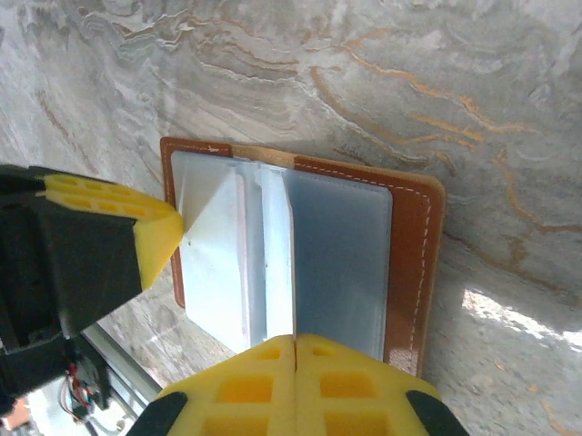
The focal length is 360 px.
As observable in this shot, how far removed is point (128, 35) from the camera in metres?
0.196

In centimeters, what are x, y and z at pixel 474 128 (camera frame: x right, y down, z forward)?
(5.0, -2.5, 9.6)

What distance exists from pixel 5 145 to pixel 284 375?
515 millimetres

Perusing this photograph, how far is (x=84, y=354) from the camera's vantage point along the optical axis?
15.18 inches

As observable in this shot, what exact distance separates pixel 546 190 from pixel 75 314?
0.171m

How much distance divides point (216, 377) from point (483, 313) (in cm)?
8.1

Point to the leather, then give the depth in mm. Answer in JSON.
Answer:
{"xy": [415, 245], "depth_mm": 107}

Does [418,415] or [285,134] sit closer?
[418,415]

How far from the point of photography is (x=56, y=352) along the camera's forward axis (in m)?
0.410

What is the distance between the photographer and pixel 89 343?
0.391 m

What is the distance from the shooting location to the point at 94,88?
0.783ft

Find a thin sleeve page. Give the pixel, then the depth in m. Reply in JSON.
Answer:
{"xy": [293, 253], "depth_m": 0.135}

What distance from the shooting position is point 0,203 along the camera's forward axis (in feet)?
0.425

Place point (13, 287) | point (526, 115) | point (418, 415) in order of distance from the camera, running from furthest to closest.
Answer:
point (13, 287), point (526, 115), point (418, 415)

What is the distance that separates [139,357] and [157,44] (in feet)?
0.819

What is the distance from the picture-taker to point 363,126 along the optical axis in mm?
117

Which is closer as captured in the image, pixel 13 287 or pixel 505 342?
pixel 505 342

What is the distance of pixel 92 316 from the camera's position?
151 mm

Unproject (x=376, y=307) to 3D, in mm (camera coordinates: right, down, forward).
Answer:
(29, 30, 120)
